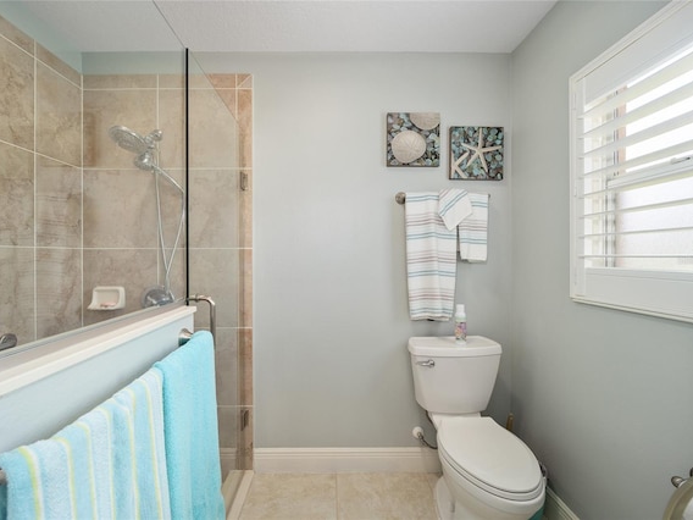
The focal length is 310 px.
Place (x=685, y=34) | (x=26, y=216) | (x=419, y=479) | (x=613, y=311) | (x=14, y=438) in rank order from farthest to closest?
(x=419, y=479) > (x=613, y=311) > (x=685, y=34) > (x=26, y=216) > (x=14, y=438)

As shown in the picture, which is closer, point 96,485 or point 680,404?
point 96,485

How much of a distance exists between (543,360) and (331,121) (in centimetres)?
159

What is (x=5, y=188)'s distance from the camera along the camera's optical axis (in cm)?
69

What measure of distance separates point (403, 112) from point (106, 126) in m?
1.36

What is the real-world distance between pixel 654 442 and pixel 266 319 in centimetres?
156

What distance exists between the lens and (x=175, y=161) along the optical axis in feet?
3.57

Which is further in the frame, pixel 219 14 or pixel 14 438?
pixel 219 14

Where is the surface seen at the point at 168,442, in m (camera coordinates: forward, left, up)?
(0.67, 0.40, -0.41)

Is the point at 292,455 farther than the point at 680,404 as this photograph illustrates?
Yes

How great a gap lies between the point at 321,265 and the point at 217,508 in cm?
109

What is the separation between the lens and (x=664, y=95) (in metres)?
0.97

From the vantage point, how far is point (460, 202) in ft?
5.34

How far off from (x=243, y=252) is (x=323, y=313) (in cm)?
55

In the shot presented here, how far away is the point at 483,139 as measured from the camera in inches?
67.0

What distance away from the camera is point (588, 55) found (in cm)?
124

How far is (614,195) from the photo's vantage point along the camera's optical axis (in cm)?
121

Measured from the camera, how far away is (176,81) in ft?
3.64

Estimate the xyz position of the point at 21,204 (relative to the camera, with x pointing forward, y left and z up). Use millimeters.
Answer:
(723, 812, 138)

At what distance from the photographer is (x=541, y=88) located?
4.92 ft

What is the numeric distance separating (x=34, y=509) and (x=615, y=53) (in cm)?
184

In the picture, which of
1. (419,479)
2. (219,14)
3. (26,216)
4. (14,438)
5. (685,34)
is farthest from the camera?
(419,479)

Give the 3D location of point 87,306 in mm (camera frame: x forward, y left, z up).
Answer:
(774, 685, -124)
